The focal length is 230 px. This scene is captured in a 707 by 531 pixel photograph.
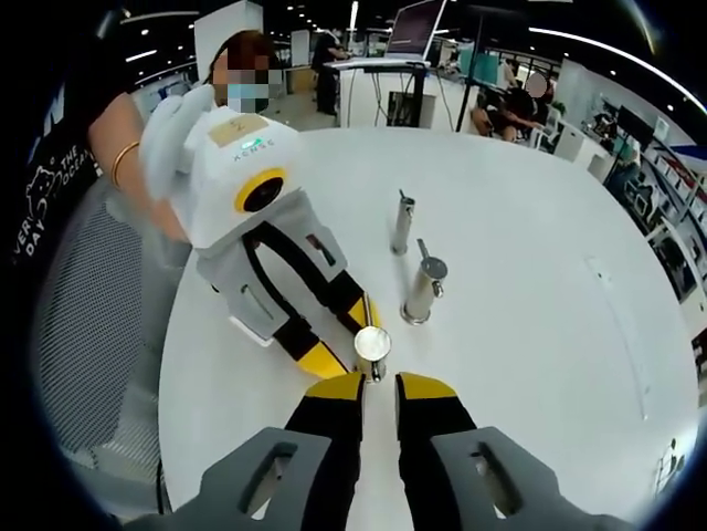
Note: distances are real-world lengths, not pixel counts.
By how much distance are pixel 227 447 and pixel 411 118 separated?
992mm

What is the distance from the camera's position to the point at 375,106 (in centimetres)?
163.8

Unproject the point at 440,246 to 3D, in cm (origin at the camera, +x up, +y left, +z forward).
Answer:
(2.7, -8.0, 25.4)

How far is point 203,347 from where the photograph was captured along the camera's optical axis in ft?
0.553

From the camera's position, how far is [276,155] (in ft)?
0.272

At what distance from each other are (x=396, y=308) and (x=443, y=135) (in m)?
0.487

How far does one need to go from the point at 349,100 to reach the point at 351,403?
6.773 feet

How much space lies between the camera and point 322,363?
136mm

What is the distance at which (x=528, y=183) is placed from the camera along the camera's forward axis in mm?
381

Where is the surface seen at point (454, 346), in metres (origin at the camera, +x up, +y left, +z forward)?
(-0.065, -0.073, 0.183)

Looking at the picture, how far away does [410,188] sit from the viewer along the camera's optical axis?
1.057 feet

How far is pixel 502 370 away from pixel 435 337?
0.070 meters

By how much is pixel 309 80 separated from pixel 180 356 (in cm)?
486.6

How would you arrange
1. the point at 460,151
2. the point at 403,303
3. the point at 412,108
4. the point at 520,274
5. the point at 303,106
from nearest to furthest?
1. the point at 403,303
2. the point at 520,274
3. the point at 460,151
4. the point at 412,108
5. the point at 303,106

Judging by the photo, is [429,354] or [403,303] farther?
[403,303]

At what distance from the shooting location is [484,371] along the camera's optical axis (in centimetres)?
16.9

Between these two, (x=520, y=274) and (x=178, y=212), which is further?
(x=520, y=274)

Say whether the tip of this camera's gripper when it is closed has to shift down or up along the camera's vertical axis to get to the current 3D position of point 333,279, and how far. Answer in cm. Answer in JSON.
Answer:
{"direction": "up", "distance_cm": 5.6}

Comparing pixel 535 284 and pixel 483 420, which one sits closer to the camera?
pixel 483 420

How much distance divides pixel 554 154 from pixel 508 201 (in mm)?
3418

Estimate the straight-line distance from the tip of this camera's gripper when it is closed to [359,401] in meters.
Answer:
0.044

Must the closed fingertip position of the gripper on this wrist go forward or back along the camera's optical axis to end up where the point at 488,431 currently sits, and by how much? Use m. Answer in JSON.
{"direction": "back", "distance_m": 0.070}

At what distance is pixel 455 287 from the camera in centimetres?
22.1

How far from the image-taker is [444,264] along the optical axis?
15.3cm

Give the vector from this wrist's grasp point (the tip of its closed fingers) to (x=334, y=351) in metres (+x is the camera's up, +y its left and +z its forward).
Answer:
(-0.003, 0.032, 0.054)

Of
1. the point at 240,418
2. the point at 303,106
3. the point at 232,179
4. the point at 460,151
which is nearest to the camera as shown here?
the point at 232,179

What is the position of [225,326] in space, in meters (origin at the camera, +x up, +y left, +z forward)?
(-0.052, 0.132, 0.184)
